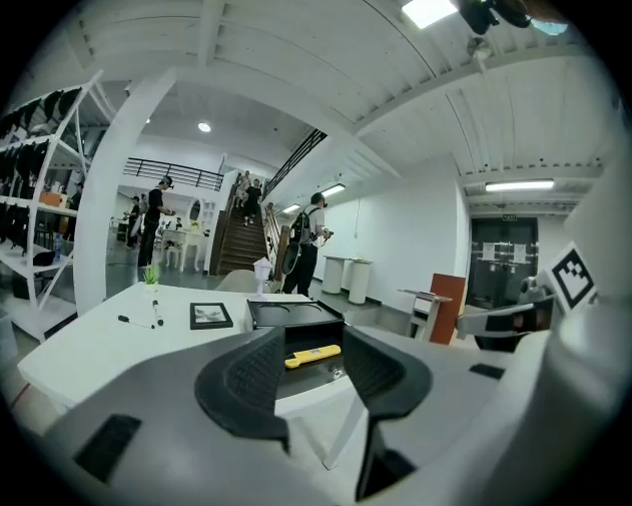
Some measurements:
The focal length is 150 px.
Q1. is the camera less than 0.8 m away from point (425, 156)
True or false?
A1. False.

Q2. Between point (430, 285) and point (425, 156), how far is it, in m?
A2. 2.16 m.

Q3. Depth of point (280, 250) minus depth of point (378, 220), in m?
A3. 0.50 m.

Q4. Camera-wise, point (250, 162) or point (403, 127), which is closer?
A4. Point (403, 127).

Q5. please estimate depth for point (430, 285)
I need it in m.
A5. 1.93 m.

Q6. Estimate the camera's range to point (437, 183). I need it in m.
A6. 1.93 m.

Q7. Any idea how far point (250, 162) is from point (280, 250), in m?
A7. 6.46 m.

